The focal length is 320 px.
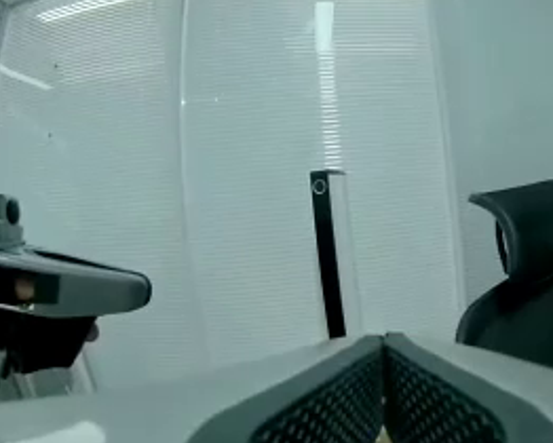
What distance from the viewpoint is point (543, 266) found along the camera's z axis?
34.4 centimetres

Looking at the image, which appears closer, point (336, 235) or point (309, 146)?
point (336, 235)

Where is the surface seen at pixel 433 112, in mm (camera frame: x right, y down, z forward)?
(678, -481, 1229)

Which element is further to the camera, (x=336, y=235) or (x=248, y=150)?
(x=248, y=150)

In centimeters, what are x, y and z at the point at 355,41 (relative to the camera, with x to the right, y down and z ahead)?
(31.6, -80.6, 125.4)

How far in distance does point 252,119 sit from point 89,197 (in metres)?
0.844

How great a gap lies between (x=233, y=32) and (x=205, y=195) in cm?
73.4

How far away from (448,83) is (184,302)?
1.553 meters

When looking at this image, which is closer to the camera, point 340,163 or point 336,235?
point 336,235

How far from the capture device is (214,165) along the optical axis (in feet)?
4.593

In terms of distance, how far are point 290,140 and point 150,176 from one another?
63.7cm

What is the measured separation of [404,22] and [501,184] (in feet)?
2.983

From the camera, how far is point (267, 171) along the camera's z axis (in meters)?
1.368

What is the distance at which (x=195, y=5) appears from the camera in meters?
1.352

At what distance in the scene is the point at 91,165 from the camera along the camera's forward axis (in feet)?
4.854

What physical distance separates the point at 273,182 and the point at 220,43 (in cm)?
67.9

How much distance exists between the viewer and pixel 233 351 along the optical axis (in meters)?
1.468

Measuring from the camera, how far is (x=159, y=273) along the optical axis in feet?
4.843

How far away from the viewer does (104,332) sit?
60.72 inches

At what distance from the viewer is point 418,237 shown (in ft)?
4.234

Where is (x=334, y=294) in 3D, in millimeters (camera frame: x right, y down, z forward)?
(184, 244, 1051)
